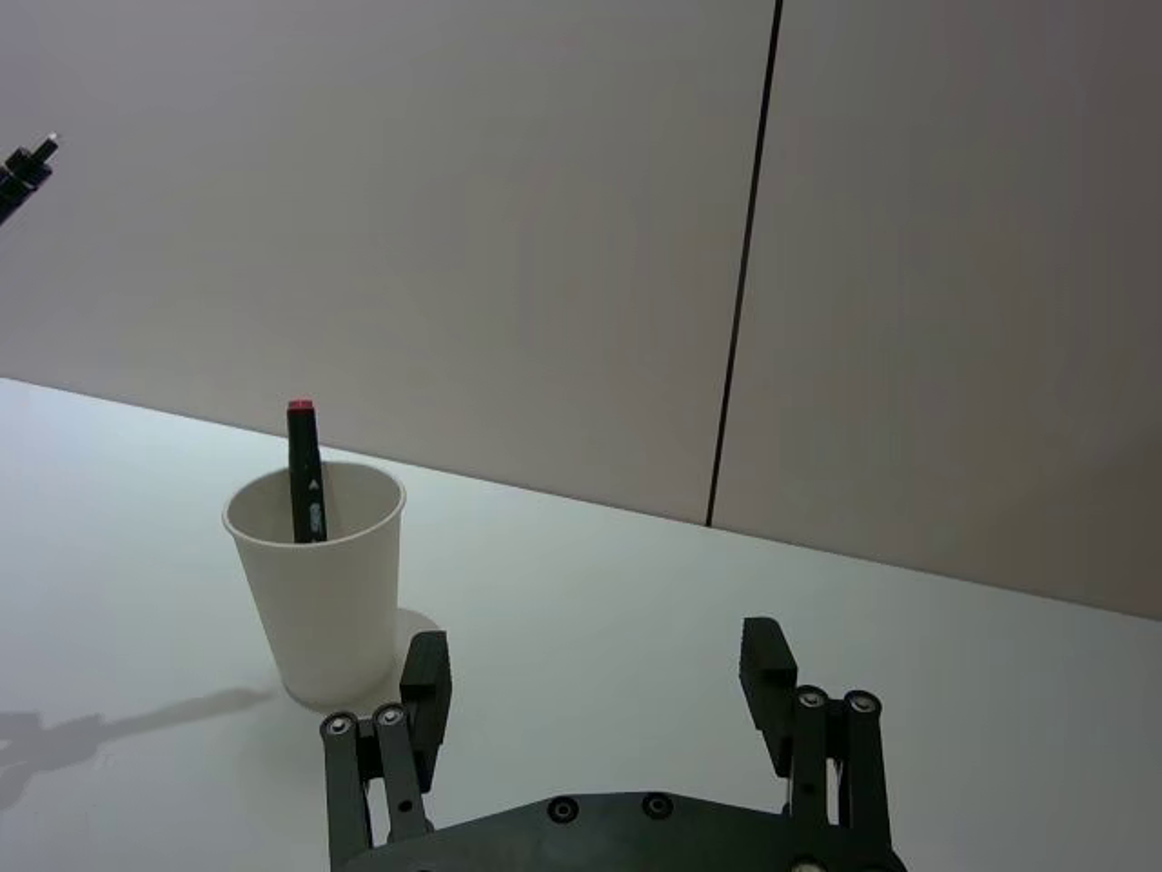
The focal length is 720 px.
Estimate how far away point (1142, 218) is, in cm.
39.2
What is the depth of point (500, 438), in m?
0.601
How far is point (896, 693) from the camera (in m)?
0.414
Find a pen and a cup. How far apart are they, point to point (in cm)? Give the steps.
Pen: pixel (304, 464), depth: about 38.8 cm
Cup: pixel (324, 594), depth: about 34.6 cm
Offset in the image plane: about 6.7 cm
Depth offset = 38.8 - 34.6 = 4.2 cm
Distance = sqrt(offset in the image plane^2 + depth offset^2) = sqrt(6.7^2 + 4.2^2) = 7.9 cm
